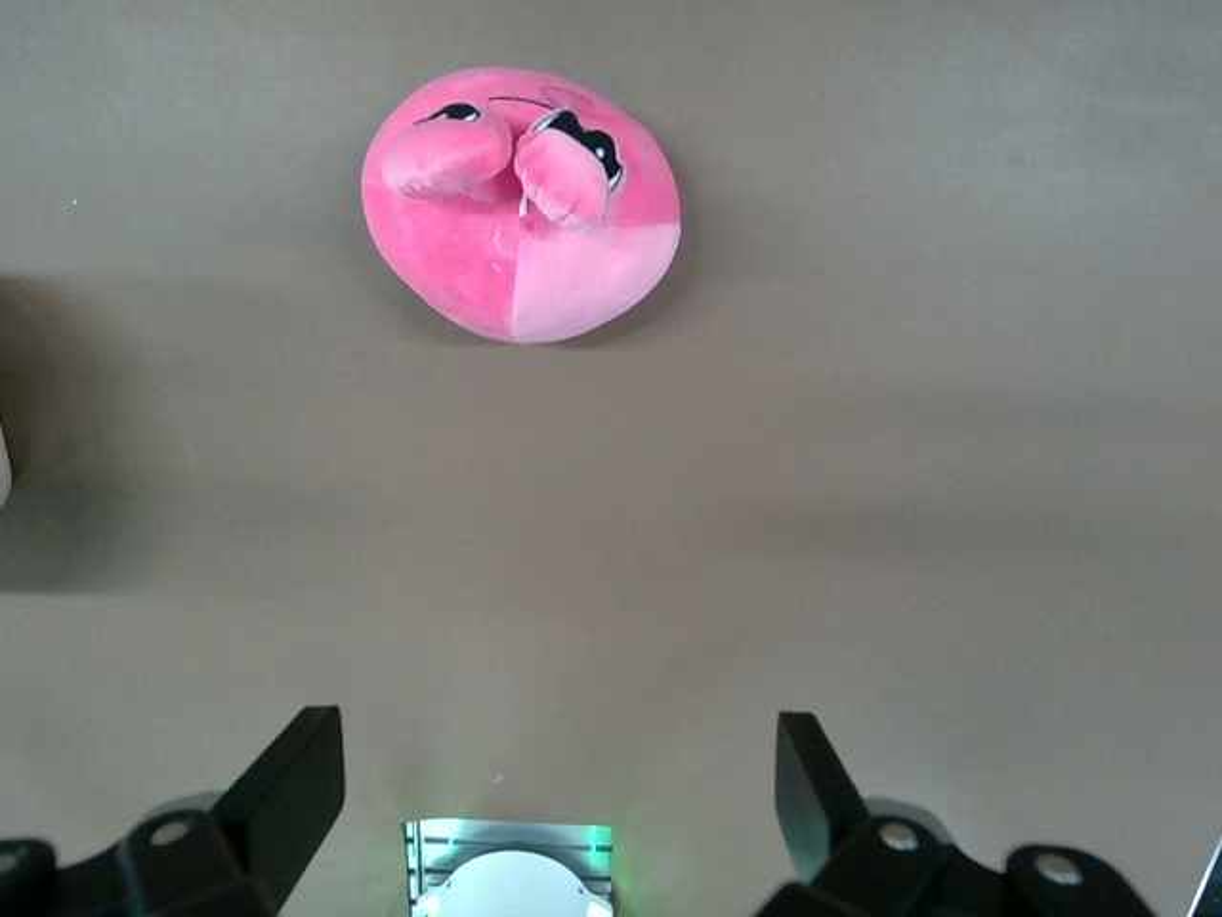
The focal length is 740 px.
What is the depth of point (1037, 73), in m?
0.481
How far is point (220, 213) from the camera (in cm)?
51.1
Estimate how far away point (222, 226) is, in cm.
51.4
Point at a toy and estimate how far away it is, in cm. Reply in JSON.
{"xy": [524, 201], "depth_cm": 36.8}
